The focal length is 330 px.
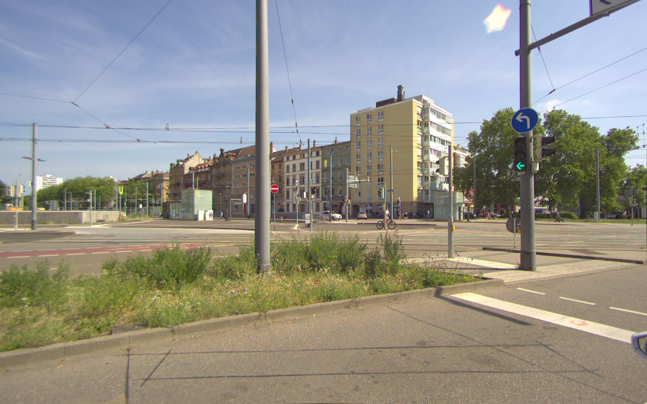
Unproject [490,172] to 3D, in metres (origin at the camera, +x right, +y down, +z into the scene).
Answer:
(34.74, -6.60, 70.21)

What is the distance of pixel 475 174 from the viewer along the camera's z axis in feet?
204

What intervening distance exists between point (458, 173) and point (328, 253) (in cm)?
6207

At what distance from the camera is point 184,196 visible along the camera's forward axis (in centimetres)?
4773

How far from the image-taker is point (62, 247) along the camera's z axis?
39.1 ft

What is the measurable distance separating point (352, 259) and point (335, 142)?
239 feet

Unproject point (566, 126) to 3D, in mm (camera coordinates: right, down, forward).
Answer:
(43364, -13511, 59685)

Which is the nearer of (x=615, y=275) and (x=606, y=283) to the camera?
(x=606, y=283)

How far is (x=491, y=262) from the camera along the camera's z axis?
354 inches

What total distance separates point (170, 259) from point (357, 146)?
70.6 m

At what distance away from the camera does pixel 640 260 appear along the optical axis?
30.6 ft

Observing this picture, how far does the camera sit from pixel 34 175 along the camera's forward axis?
23.1 metres

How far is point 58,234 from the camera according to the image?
1872cm

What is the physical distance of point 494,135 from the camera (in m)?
61.9

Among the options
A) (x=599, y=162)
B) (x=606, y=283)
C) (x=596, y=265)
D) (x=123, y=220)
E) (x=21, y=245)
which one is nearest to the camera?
(x=606, y=283)

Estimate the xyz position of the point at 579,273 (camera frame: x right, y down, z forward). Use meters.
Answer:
(5.80, 1.52, 7.59)

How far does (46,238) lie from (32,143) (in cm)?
1102

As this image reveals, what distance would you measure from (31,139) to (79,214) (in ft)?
48.0

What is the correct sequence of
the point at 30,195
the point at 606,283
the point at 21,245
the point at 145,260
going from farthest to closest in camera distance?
the point at 30,195
the point at 21,245
the point at 606,283
the point at 145,260

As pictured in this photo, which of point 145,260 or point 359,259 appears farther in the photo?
point 359,259

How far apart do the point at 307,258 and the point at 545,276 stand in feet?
16.9

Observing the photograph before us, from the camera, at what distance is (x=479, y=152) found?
63812 millimetres
